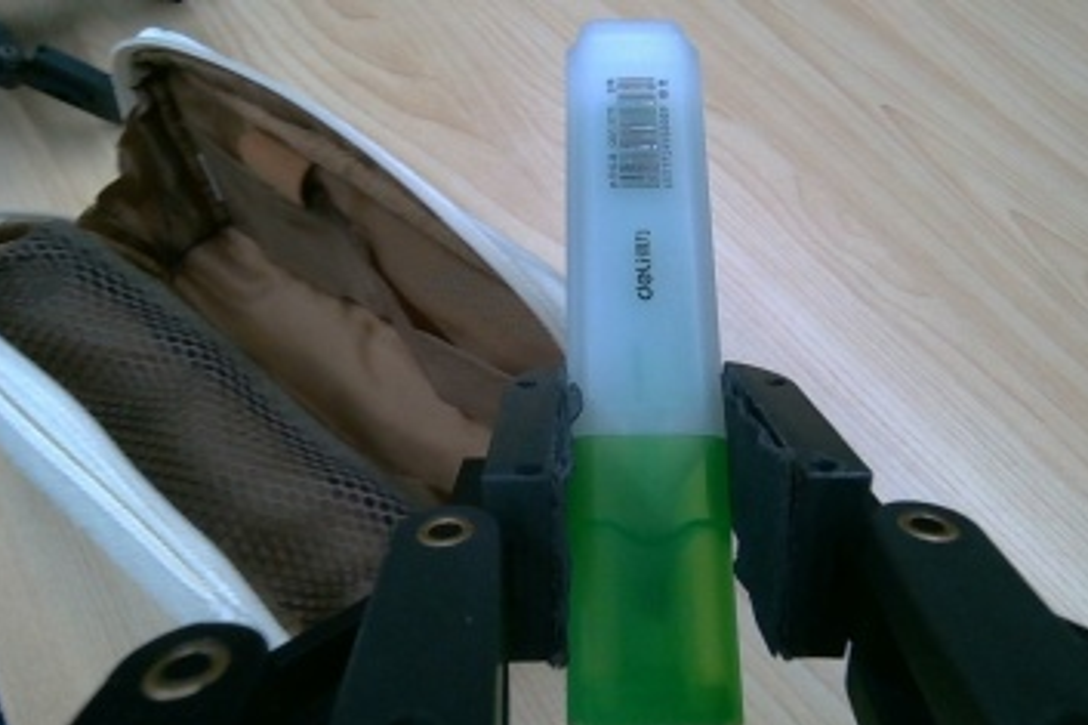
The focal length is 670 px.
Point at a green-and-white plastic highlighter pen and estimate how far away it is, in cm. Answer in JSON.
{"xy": [654, 637], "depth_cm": 8.1}
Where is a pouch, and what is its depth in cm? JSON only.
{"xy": [232, 350], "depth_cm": 21.2}
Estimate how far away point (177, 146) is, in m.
0.244
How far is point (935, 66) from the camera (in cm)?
32.3
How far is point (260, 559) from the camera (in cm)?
16.9
